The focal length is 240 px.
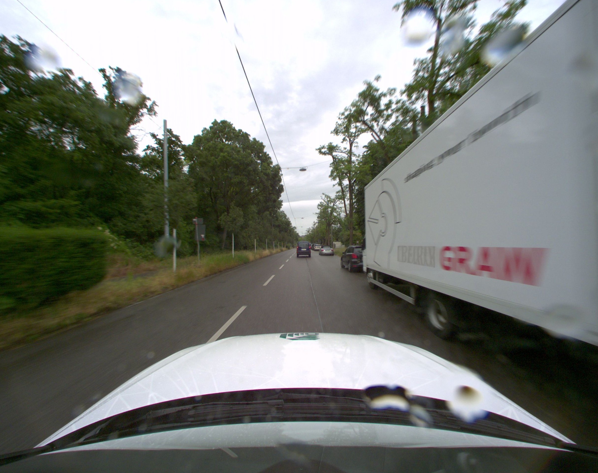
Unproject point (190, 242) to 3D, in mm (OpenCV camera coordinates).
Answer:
(-12927, 699, 28293)

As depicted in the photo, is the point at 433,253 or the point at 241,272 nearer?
the point at 433,253

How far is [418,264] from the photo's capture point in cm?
423

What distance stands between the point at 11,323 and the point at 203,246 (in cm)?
2755

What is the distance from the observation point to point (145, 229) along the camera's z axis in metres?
18.5

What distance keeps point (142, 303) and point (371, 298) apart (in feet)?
22.3

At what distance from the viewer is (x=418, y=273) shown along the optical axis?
13.9ft

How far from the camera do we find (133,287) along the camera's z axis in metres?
7.51

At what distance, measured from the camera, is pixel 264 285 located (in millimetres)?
8946

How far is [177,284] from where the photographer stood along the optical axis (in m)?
9.22

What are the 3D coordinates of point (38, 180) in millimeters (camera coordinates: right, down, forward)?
(-13405, -2830, 12228)

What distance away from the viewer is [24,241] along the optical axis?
173 inches

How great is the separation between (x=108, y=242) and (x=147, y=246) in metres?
14.3

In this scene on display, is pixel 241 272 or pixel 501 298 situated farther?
pixel 241 272

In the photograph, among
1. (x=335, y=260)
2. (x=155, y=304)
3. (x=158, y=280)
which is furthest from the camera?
(x=335, y=260)

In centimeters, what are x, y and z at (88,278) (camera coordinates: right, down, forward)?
(-491, 97, 549)

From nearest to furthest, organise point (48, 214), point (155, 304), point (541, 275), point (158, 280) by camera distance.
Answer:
point (541, 275)
point (155, 304)
point (158, 280)
point (48, 214)

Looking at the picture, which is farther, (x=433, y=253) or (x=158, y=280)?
(x=158, y=280)

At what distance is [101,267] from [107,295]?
2.95 feet

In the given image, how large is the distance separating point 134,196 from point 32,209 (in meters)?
10.4

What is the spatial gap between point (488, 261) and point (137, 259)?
17.7 metres

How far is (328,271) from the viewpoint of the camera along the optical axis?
12972mm

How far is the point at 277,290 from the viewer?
25.5 ft
